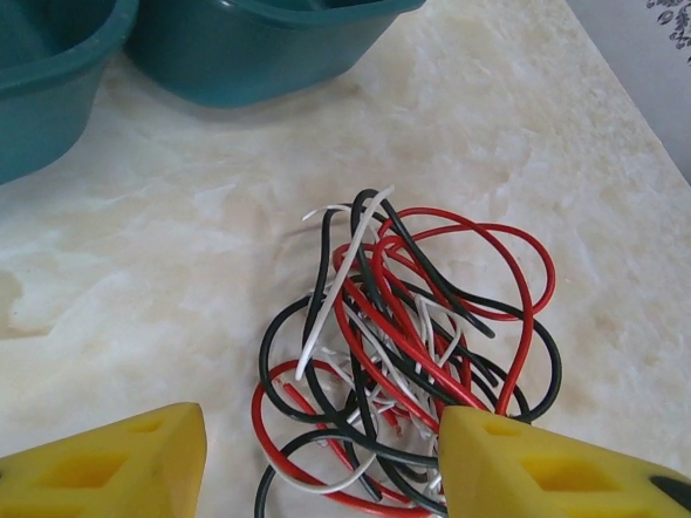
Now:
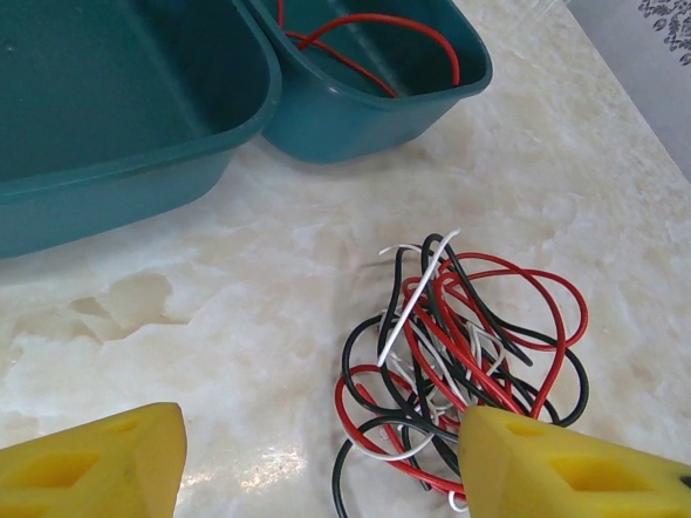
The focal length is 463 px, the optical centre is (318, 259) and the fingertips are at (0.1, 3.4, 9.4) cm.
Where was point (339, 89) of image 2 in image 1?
[234, 2]
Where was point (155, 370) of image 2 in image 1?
[0, 404]
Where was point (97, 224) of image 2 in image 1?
out of view
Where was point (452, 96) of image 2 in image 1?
[385, 14]
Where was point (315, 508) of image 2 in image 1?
out of view
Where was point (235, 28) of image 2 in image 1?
out of view
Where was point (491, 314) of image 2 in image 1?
[443, 281]
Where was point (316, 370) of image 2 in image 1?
[232, 373]
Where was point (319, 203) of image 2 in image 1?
[228, 158]
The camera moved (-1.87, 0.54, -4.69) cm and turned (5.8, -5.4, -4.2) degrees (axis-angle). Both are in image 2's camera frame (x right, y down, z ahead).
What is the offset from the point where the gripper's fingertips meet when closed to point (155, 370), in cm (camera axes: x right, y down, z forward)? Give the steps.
Match in image 1: (0, 404)
Lens distortion: small
With the camera's turn undone = (0, 404) rotated by (-5.8, 5.4, 4.2) degrees = (40, 425)
Disparity in x = 40 - 155 = -115 px
Pixels from centre = 40 - 318 = -278 px
Depth = (focal length * move right - pixels from centre * move ahead) / disparity = (463 * (-1.87) - (-278) * (-4.69)) / (-115) = (-865.81 - 1303.82) / (-115) = -2169.63 / (-115) = 18.9 cm
Right of the camera = (x - centre x) * depth / focal length = (155 - 318) * 18.9 / 463 = -6.7 cm
Down from the camera = (y - centre y) * depth / focal length = (370 - 259) * 18.9 / 463 = 4.5 cm
From the fingertips = (right, down, depth) - fingertips = (-6.7, 4.5, 18.9) - (0.1, 3.4, 9.4) = (-6.8, 1.1, 9.5) cm
Would closing now pinch that exact spot? no
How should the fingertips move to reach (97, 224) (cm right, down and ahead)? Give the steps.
Match in image 1: out of view, so can't triangulate
Estimated depth: about 17.9 cm
Right of the camera = (x - centre x) * depth / focal length = (97 - 318) * 17.9 / 463 = -8.5 cm
Down from the camera = (y - centre y) * depth / focal length = (224 - 259) * 17.9 / 463 = -1.4 cm
From the fingertips = (right, down, depth) - fingertips = (-8.5, -1.4, 17.9) - (0.1, 3.4, 9.4) = (-8.6, -4.8, 8.5) cm
Would closing now pinch that exact spot? no
